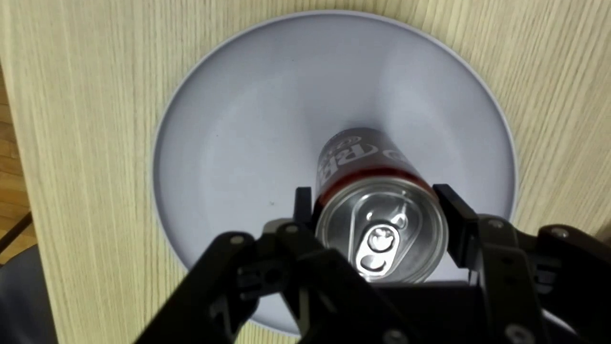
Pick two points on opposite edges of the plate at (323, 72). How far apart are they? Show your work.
True size ~ 23.7 cm
Edges: (153, 154), (495, 101)
Apparent size = sqrt((495 - 153)**2 + (154 - 101)**2) = 346 px
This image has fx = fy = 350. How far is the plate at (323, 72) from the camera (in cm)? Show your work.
Depth = focal length * true size / apparent size = 350 * 23.7 / 346 = 24.0 cm
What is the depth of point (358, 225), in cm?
14.3
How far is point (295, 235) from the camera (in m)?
0.120
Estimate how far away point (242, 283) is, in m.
0.114
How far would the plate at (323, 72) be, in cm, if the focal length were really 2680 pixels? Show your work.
Depth = focal length * true size / apparent size = 2680 * 23.7 / 346 = 183.6 cm
